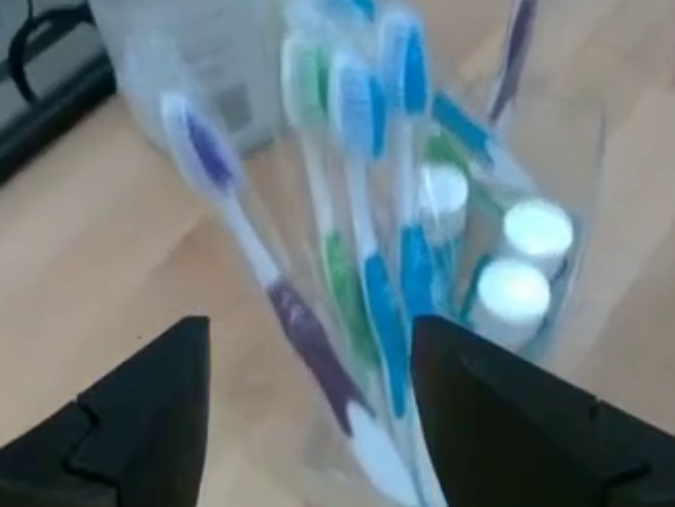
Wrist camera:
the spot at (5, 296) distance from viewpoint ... 33.3 cm
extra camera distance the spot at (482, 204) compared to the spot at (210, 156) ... 8.4 cm
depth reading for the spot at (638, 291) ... 33.0 cm
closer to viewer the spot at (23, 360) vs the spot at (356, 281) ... the spot at (356, 281)
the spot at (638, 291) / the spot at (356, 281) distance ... 16.8 cm
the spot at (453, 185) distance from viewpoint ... 24.6 cm
